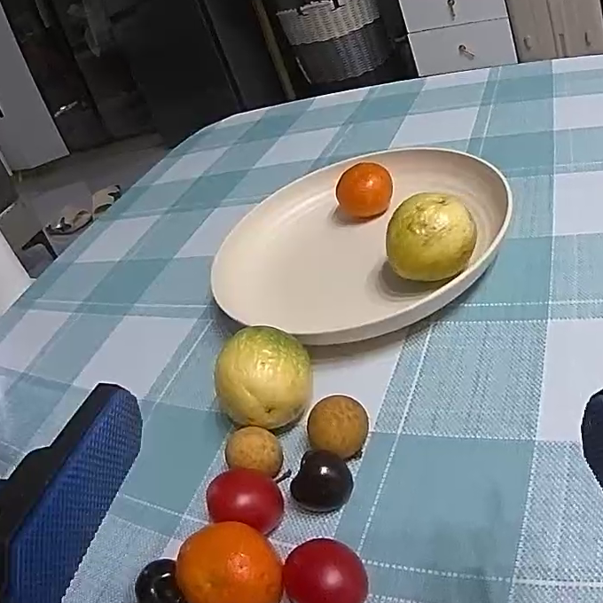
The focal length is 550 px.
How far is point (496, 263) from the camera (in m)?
0.341
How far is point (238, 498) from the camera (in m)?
0.208
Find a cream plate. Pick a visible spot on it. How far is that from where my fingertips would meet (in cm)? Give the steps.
Where the fingertips would meet: at (367, 395), depth: about 12.9 cm
Cream plate: at (303, 270), depth: about 39.1 cm
Forward = object depth - fingertip depth = 39.1 - 12.9 = 26.2 cm
Right of the fingertips: about -4.4 cm
Down from the fingertips: about -1.9 cm
Total distance = sqrt(forward^2 + right^2 + down^2) = sqrt(26.2^2 + (-4.4)^2 + (-1.9)^2) = 26.6 cm
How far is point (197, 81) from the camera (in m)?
2.198
